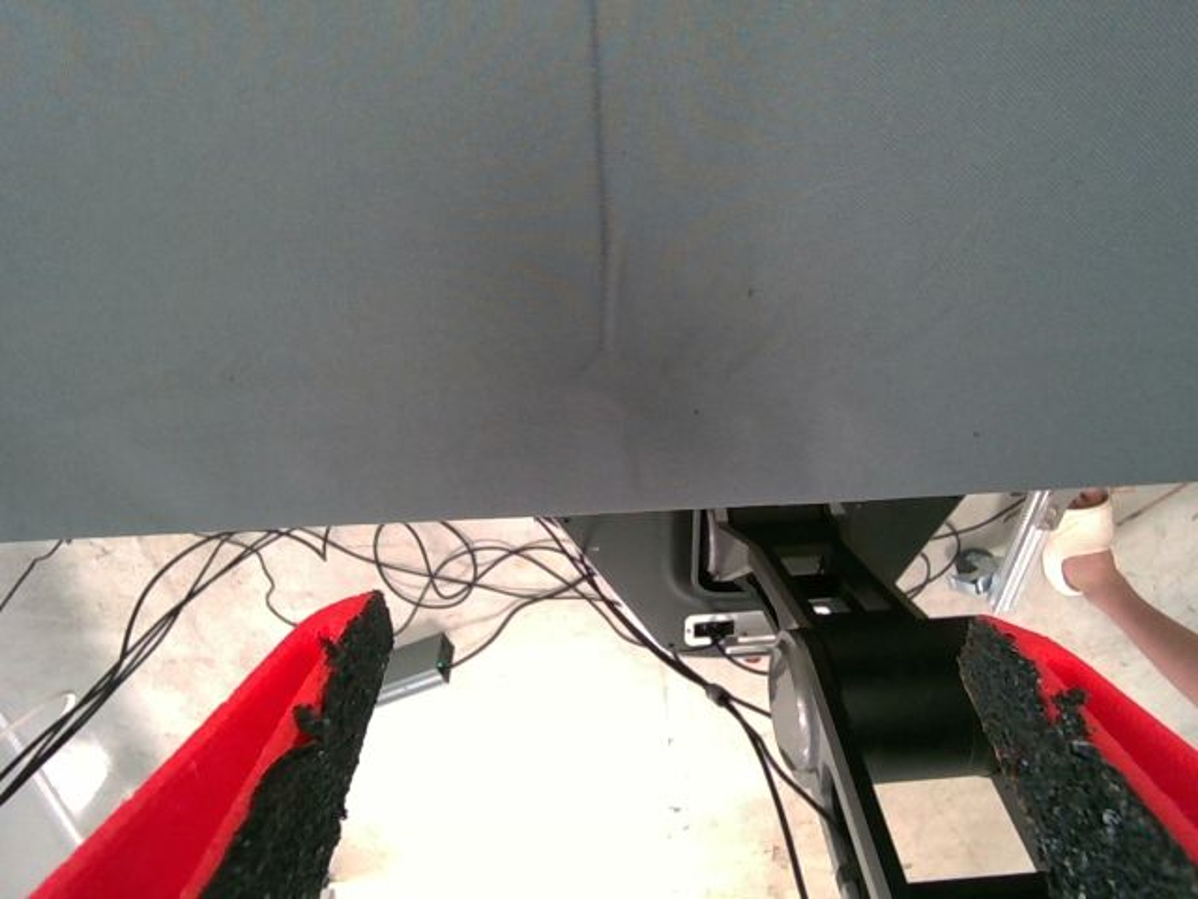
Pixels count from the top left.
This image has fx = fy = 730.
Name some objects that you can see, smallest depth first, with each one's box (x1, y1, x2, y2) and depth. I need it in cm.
black cable: [376, 532, 590, 635]; 125.1 cm
grey power adapter: [376, 633, 455, 704]; 130.4 cm

